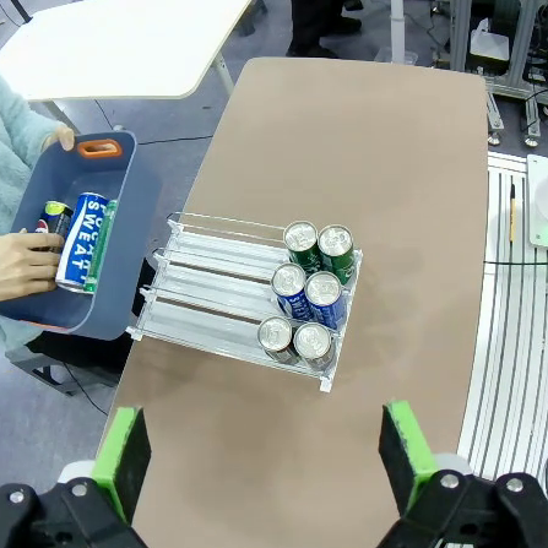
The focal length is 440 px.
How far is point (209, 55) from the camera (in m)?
1.098
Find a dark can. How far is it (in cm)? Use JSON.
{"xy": [289, 278], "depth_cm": 62.9}
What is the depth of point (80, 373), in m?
1.773
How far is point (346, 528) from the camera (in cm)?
59.8
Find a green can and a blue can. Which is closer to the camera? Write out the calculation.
Green can: pixel (335, 240), depth ≈ 63.7 cm
Blue can: pixel (90, 207), depth ≈ 57.9 cm
Compare the depths: 57.9 < 63.7
Closer: blue can
